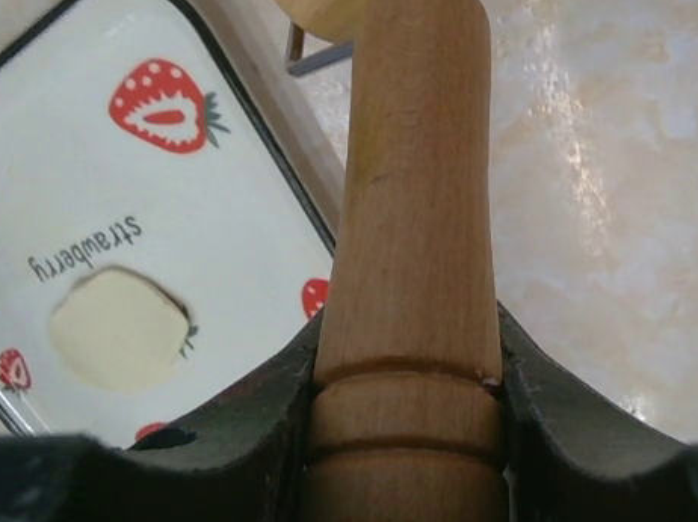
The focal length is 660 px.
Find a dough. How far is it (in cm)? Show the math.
Pixel: (118, 326)
Opposite edges: (69, 293), (170, 375)
Size in the image = √((170 - 69)² + (375 - 293)²) = 130 px
Real size ≈ 7.9 cm
Depth = focal length · real size / size in the image = 660 · 7.9 / 130 = 40.1 cm
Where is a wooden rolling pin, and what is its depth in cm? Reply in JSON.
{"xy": [407, 192], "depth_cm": 10.6}
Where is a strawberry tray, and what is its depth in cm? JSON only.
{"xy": [91, 165], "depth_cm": 34.7}
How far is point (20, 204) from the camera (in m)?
0.380
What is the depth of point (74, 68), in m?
0.322
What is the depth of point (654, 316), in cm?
27.4
